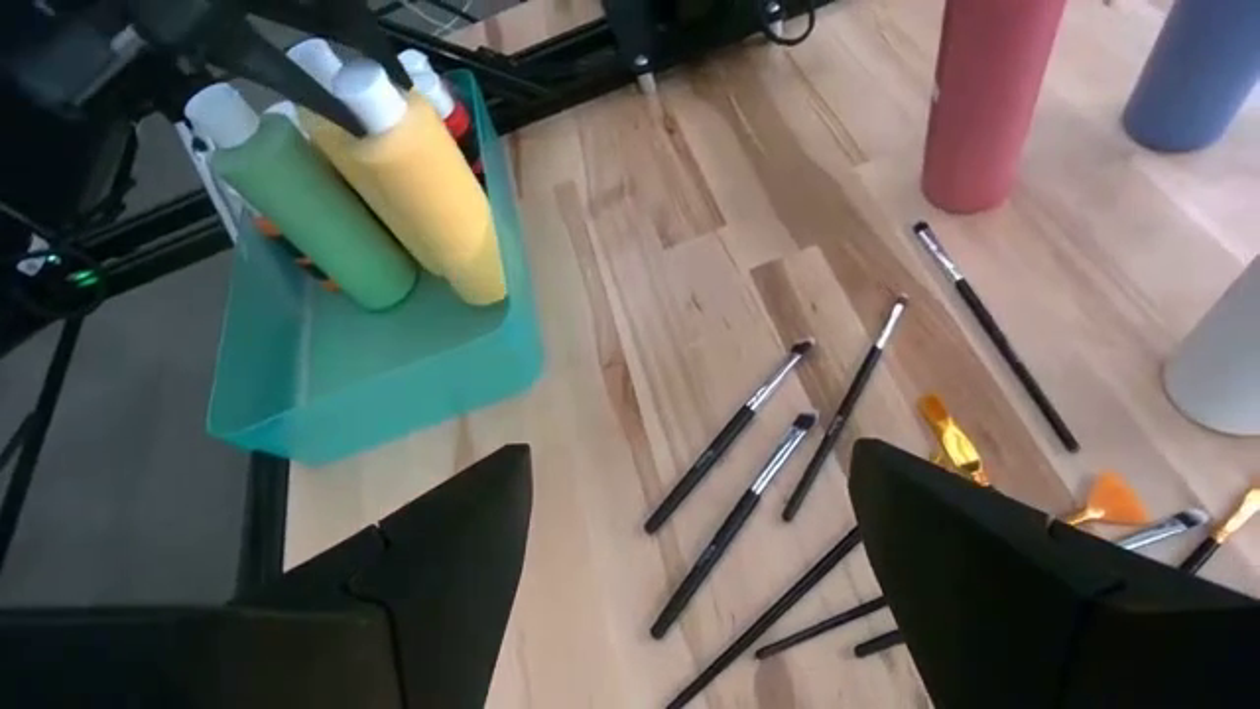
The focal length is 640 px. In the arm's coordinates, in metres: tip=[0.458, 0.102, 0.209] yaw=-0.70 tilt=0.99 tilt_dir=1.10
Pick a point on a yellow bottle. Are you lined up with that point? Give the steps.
Yellow bottle: at (424, 188)
Where the gripper would land if lowered straight down: (824, 656)
Offset right in the image ~ -0.165 m
Offset up in the image ~ 0.218 m
Image right, in the arm's axes = (cos(yaw), sin(yaw)) = (cos(-0.70), sin(-0.70)) = (0.765, -0.644)
Image up, in the arm's axes = (-sin(yaw), cos(yaw)) = (0.644, 0.765)
Move = offset right * image right + offset up * image up = -0.165 * (0.765, -0.644) + 0.218 * (0.644, 0.765) = (0.014, 0.273) m
Goal = tip + move = (0.458, 0.102) + (0.014, 0.273) = (0.472, 0.375) m
Length of the move = sqrt(0.014**2 + 0.273**2) = 0.273 m
Lined up (within 0.02 m)? 0.273 >= 0.02, so no
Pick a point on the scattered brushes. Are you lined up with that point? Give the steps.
Scattered brushes: at (735, 518)
Where the gripper would land if lowered straight down: (824, 656)
Offset right in the image ~ -0.033 m
Offset up in the image ~ 0.062 m
Image right, in the arm's axes = (cos(yaw), sin(yaw)) = (cos(-0.70), sin(-0.70)) = (0.765, -0.644)
Image up, in the arm's axes = (-sin(yaw), cos(yaw)) = (0.644, 0.765)
Move = offset right * image right + offset up * image up = -0.033 * (0.765, -0.644) + 0.062 * (0.644, 0.765) = (0.015, 0.069) m
Goal = tip + move = (0.458, 0.102) + (0.015, 0.069) = (0.473, 0.171) m
Length of the move = sqrt(0.015**2 + 0.069**2) = 0.071 m
Lined up (within 0.02 m)? 0.071 >= 0.02, so no
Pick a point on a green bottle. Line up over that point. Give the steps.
Green bottle: at (315, 217)
Where the gripper would land if lowered straight down: (824, 656)
Offset right in the image ~ -0.252 m
Offset up in the image ~ 0.235 m
Image right, in the arm's axes = (cos(yaw), sin(yaw)) = (cos(-0.70), sin(-0.70)) = (0.765, -0.644)
Image up, in the arm's axes = (-sin(yaw), cos(yaw)) = (0.644, 0.765)
Move = offset right * image right + offset up * image up = -0.252 * (0.765, -0.644) + 0.235 * (0.644, 0.765) = (-0.041, 0.342) m
Goal = tip + move = (0.458, 0.102) + (-0.041, 0.342) = (0.417, 0.444) m
Length of the move = sqrt((-0.041)**2 + 0.342**2) = 0.344 m
Lined up to begin with (within 0.02 m)? 0.344 >= 0.02, so no
